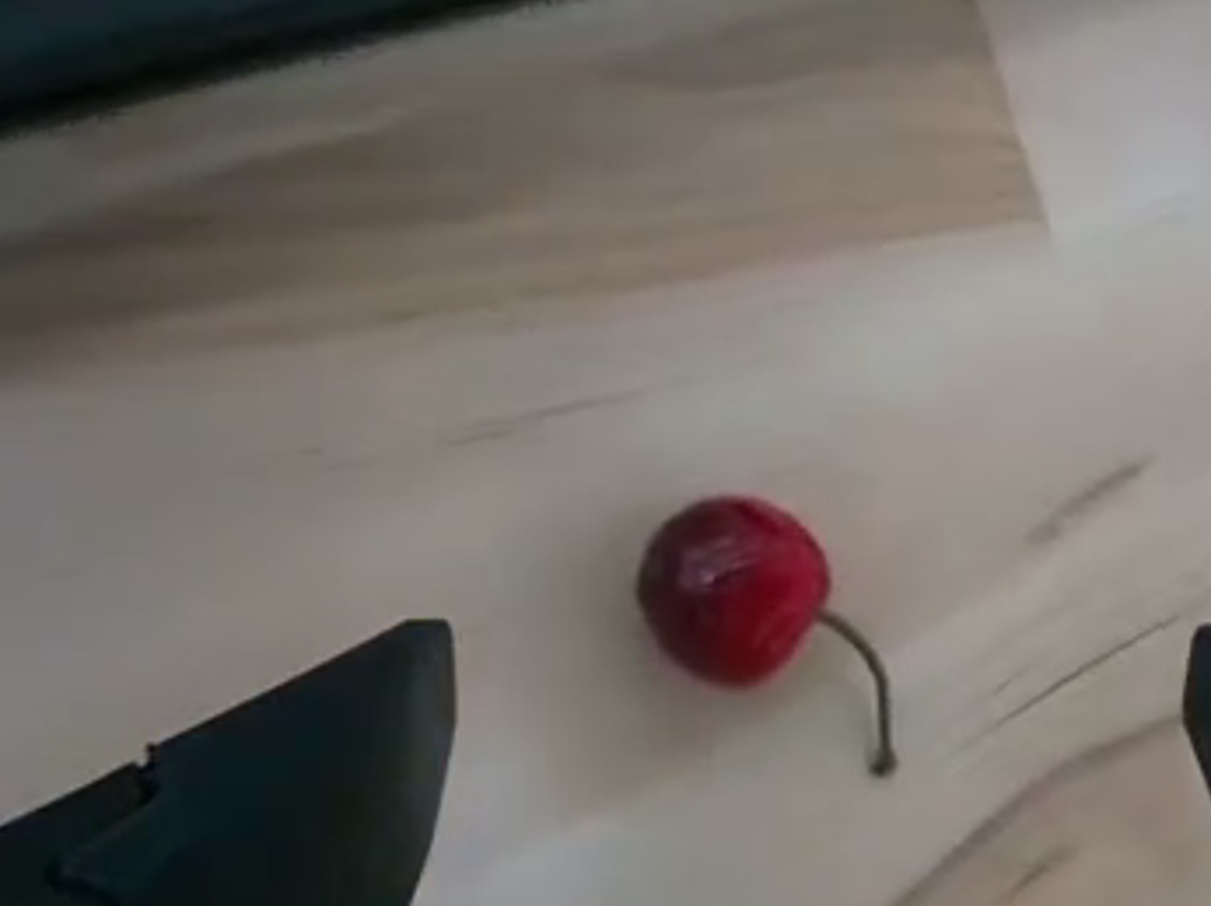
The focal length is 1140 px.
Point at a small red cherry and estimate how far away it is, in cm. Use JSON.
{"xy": [733, 589], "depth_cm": 13.4}
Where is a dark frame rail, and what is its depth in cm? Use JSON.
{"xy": [295, 8], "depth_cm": 12.1}
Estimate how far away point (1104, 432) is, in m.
0.179
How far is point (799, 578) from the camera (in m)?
0.136
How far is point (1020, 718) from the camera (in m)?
0.172
